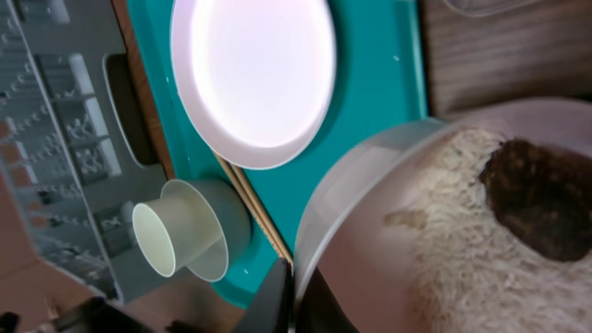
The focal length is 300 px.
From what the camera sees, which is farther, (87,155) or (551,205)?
(87,155)

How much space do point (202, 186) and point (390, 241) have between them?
0.23 metres

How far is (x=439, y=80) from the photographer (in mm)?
190

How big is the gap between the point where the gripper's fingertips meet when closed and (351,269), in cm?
3.0

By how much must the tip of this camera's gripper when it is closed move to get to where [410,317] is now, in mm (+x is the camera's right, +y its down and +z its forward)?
(47, 27, 26)

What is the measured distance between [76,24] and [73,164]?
0.17 m

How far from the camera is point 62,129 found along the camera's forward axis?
34.2cm

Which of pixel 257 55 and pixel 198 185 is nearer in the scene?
pixel 257 55

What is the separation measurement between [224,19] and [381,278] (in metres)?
0.25

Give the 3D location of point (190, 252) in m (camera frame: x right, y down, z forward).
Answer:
(-0.099, 0.083, 0.287)

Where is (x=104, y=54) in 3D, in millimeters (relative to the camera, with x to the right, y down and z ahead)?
(-239, -141, 377)

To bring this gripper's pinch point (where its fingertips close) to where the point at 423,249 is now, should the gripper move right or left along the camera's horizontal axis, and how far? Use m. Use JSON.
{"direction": "right", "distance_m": 0.053}

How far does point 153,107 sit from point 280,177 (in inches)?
8.52

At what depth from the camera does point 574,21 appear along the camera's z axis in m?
0.15

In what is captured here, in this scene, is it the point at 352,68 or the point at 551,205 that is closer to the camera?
the point at 551,205

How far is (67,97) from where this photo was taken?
0.35 meters

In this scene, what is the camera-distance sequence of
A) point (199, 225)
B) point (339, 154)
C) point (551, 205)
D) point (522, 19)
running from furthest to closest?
point (199, 225), point (339, 154), point (522, 19), point (551, 205)

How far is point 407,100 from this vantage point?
203 millimetres

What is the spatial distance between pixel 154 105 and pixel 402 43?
318 mm

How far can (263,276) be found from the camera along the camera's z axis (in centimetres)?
35.2

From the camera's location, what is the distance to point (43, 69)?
0.33 m

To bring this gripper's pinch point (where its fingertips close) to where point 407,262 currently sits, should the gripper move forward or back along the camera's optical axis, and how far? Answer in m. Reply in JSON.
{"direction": "forward", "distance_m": 0.027}

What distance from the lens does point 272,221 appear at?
0.32 meters

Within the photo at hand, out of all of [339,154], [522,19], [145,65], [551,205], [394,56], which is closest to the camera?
[551,205]

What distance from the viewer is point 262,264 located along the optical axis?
1.138 ft

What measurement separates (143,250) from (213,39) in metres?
0.23

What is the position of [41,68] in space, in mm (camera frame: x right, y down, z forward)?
(-280, -107, 329)
